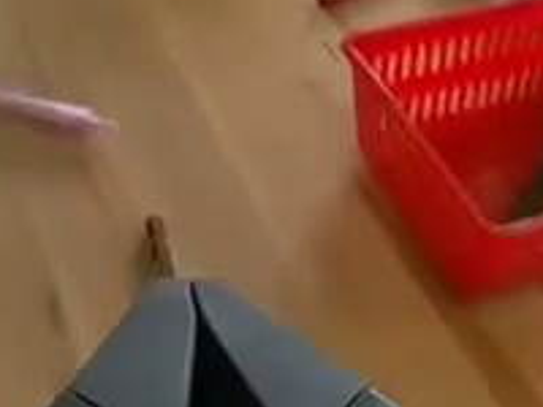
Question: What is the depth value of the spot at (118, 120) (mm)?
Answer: 405 millimeters.

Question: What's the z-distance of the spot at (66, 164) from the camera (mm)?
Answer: 384 millimeters.

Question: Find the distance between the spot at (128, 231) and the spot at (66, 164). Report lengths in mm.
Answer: 49 millimeters.

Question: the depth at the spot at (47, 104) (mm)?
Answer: 399 millimeters.

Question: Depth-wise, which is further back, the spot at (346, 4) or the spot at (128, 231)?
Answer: The spot at (346, 4).

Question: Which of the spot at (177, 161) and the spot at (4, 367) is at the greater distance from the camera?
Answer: The spot at (177, 161).

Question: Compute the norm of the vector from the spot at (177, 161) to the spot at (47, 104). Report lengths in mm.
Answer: 68 millimeters.

